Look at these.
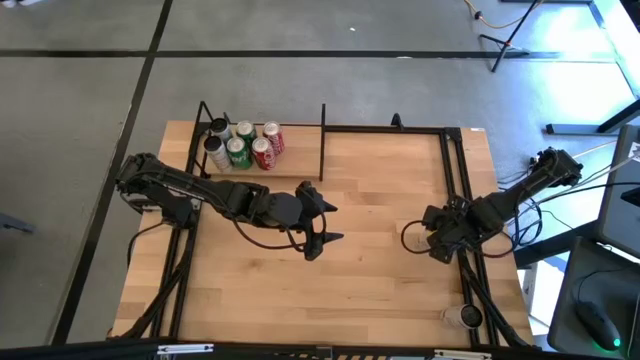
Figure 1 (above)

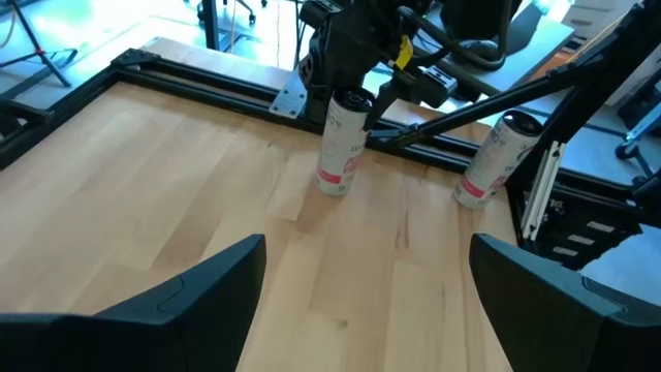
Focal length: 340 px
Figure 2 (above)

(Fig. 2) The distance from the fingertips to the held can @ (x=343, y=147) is 12.8 inches.
